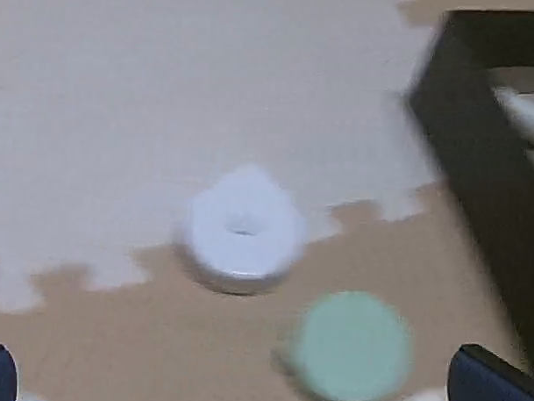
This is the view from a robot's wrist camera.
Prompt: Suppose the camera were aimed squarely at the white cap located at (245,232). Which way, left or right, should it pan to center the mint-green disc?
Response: right

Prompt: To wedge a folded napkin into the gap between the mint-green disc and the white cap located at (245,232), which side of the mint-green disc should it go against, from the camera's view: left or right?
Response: left

